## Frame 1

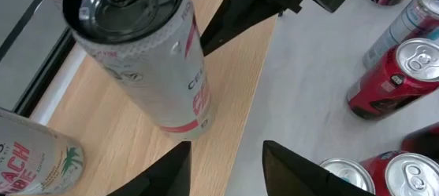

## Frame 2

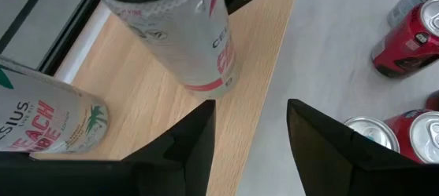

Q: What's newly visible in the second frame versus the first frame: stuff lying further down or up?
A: down
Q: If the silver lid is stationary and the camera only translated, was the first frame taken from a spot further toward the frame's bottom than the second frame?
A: no
